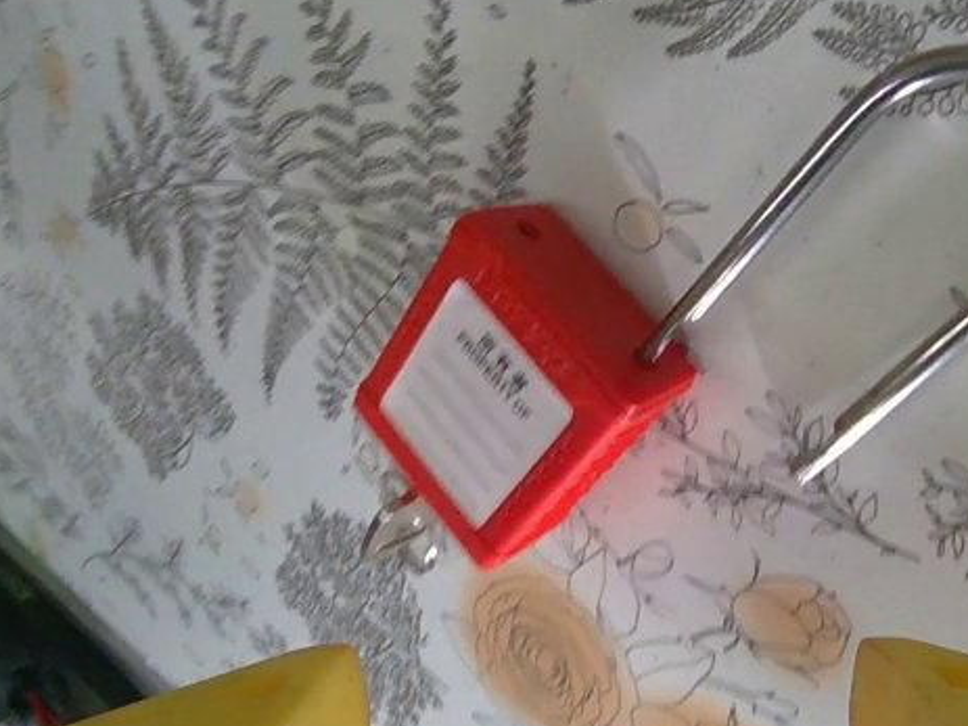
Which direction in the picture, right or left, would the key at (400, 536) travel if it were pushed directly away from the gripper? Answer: left
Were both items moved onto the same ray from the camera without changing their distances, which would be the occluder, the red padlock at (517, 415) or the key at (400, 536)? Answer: the red padlock
